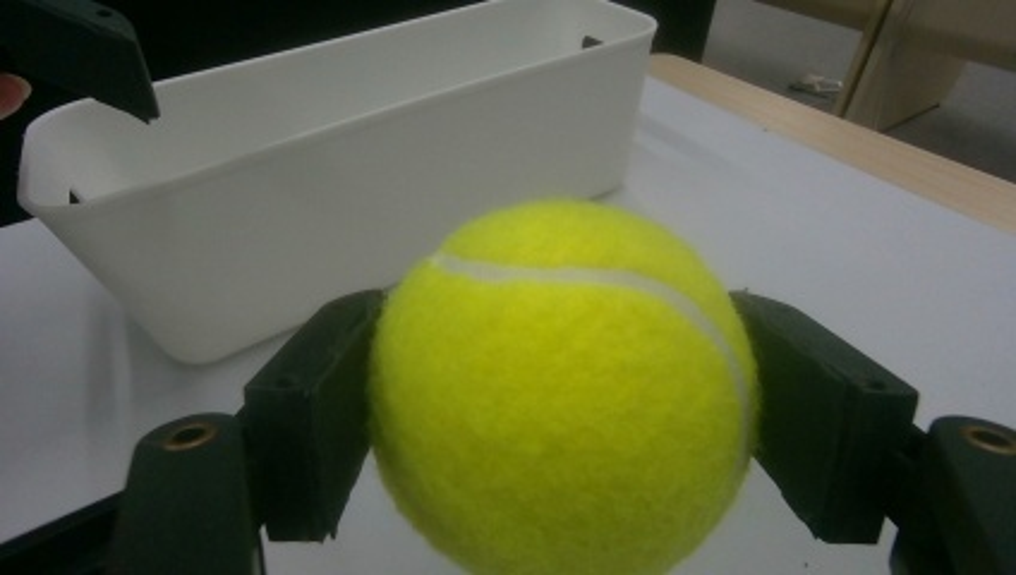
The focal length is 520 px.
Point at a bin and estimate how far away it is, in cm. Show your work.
Pixel: (334, 180)
Edges: (71, 250), (635, 106)
Span in pixels = sqrt((635 - 71)^2 + (250 - 106)^2) = 582 px
Physical span ≈ 25.9 cm
Distance from the camera = focal length * physical span / span in pixels = 520 * 25.9 / 582 = 23.1 cm
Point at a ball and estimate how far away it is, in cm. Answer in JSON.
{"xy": [564, 384], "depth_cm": 5.9}
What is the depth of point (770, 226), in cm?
29.0
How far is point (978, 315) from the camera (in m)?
0.237
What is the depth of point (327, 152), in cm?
20.4
